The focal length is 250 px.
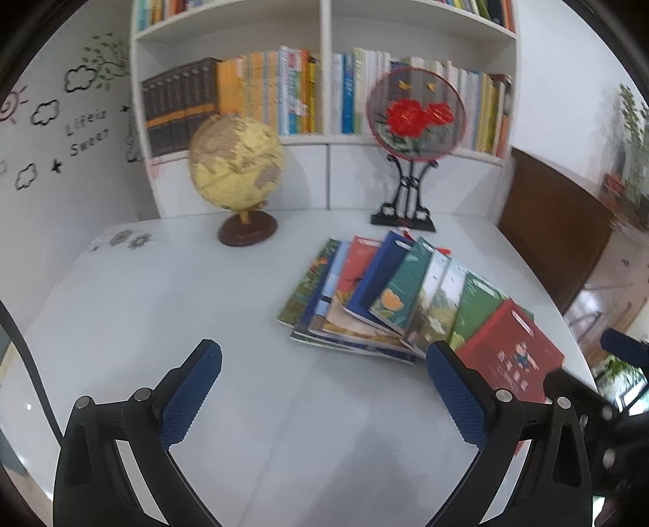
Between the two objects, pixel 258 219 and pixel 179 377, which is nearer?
pixel 179 377

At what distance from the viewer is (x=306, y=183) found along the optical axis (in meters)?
0.582

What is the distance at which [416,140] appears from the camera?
1.423 ft

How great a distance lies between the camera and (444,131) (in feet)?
1.323

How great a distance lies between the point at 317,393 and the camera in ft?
0.875

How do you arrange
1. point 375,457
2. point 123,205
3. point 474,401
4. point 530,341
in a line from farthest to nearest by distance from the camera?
point 123,205
point 530,341
point 375,457
point 474,401

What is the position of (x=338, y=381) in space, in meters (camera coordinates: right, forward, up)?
(0.021, 0.279, -0.134)

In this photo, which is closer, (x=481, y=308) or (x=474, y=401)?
(x=474, y=401)

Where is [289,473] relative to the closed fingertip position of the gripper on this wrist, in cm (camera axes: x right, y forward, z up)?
(-3.2, 6.0, -17.4)

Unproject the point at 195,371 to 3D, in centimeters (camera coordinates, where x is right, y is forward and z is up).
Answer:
(-4.8, 8.1, -3.9)

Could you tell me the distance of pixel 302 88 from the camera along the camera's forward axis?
1.538 feet

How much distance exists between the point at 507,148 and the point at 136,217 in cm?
244.4

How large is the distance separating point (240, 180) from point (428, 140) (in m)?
0.375

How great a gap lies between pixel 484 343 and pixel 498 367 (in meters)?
0.041

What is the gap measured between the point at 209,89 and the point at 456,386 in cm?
66.8

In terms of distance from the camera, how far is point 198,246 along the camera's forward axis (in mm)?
507

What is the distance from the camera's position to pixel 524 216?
48.3cm

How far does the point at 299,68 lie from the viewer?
0.433 metres

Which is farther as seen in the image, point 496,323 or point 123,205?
point 123,205

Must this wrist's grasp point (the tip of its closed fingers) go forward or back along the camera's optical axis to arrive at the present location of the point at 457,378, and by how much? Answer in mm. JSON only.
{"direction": "back", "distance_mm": 53}

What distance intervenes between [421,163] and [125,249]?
2.505 ft

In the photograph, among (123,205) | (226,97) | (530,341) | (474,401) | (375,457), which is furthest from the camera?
(123,205)

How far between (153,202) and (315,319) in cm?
236.9

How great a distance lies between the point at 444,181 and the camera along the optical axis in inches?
22.07

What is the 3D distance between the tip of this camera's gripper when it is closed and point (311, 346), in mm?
201

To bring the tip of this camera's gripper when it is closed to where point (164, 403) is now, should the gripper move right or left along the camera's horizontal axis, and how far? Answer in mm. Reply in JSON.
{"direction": "left", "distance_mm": 51}

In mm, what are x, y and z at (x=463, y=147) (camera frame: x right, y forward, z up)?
(383, 533, 331)
